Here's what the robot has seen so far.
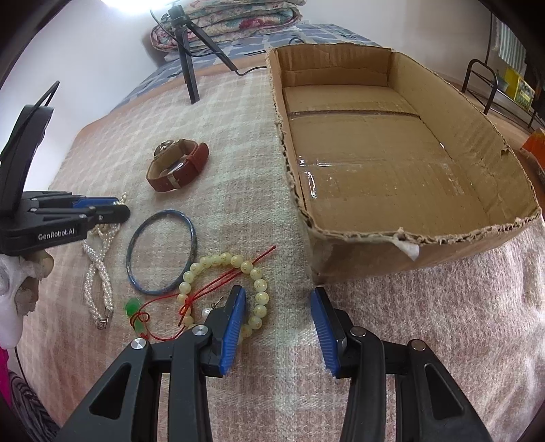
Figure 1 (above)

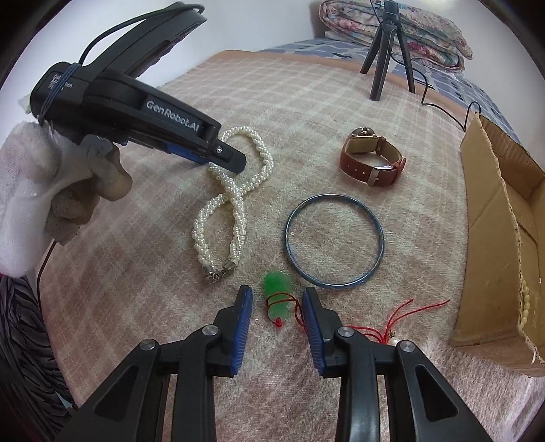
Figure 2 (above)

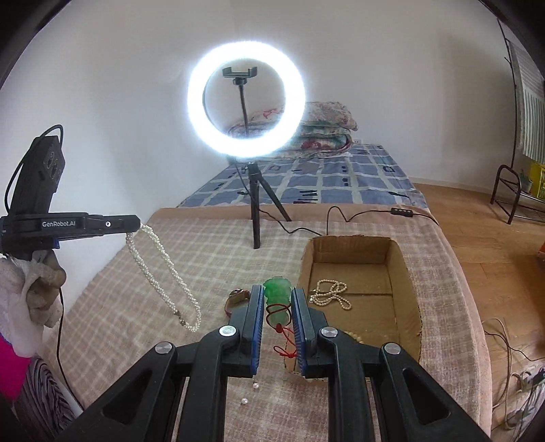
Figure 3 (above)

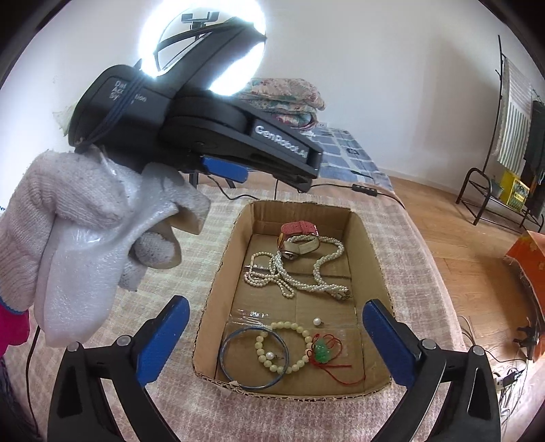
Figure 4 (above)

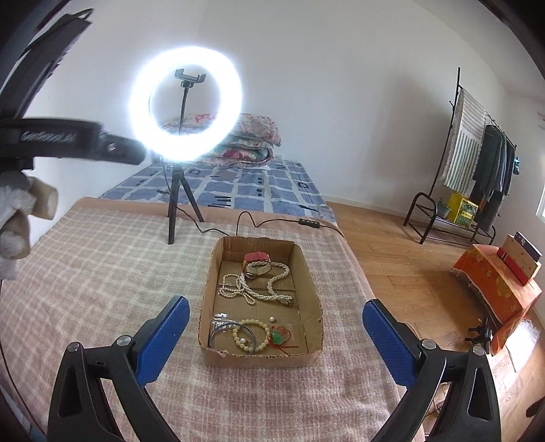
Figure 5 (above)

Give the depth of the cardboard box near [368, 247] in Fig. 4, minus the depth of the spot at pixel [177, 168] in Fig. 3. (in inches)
-24.0 in
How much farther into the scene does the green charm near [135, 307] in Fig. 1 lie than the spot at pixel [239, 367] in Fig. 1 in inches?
Approximately 0.9 in
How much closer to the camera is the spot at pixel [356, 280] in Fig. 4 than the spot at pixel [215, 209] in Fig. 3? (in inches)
17.5 in
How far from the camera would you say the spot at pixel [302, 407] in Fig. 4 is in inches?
Approximately 6.1 in
